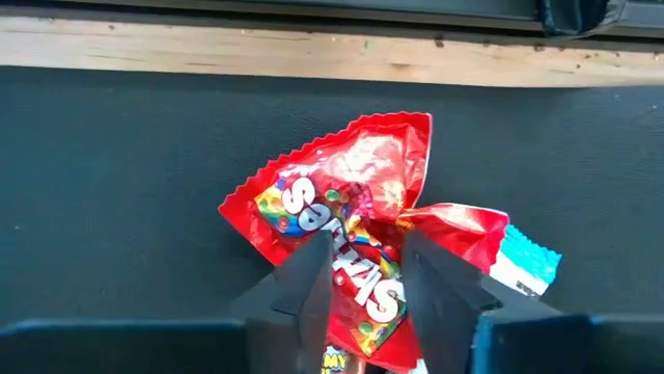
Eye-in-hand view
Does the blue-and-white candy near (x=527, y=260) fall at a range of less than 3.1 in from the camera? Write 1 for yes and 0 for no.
0
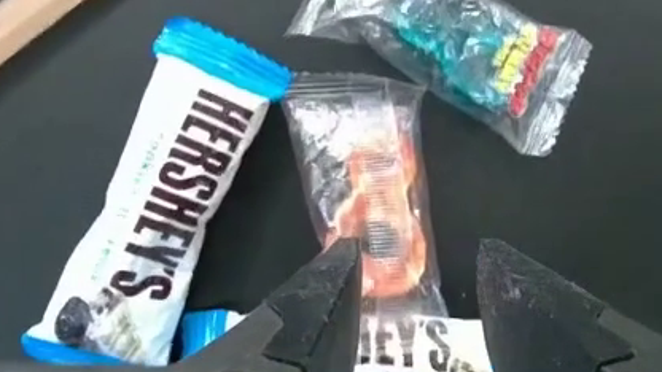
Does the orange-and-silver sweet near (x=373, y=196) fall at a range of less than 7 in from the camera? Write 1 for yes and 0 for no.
1
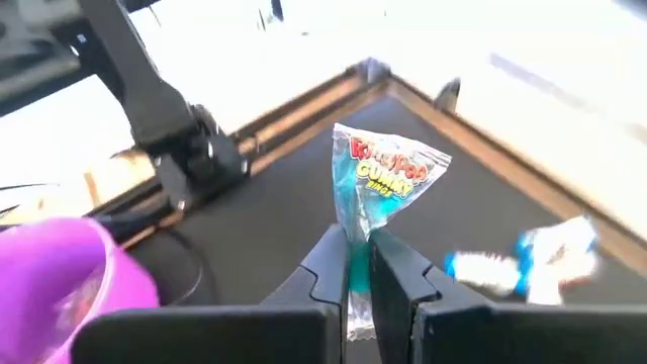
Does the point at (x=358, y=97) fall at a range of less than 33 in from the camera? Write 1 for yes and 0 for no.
1
